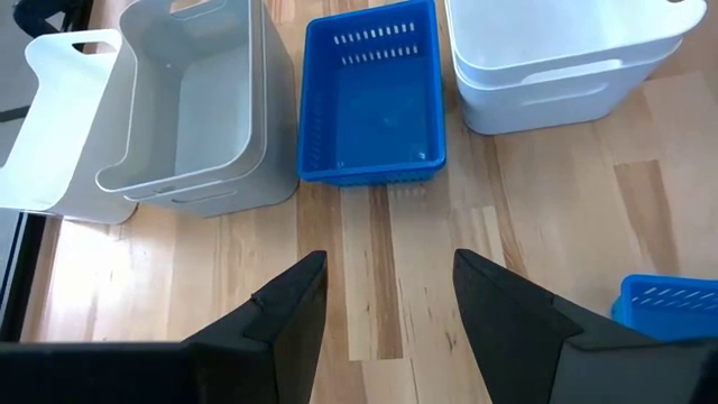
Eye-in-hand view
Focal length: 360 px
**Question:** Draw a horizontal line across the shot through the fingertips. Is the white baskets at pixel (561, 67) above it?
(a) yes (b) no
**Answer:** a

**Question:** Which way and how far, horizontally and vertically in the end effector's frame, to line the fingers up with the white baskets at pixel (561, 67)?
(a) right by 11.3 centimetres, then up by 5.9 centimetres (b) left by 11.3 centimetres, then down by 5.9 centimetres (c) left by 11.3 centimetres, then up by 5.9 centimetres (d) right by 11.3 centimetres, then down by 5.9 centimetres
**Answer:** a

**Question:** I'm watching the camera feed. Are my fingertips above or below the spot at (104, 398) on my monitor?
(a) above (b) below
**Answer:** a

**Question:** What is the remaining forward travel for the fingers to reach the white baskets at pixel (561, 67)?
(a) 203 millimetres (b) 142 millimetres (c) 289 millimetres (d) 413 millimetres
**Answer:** b

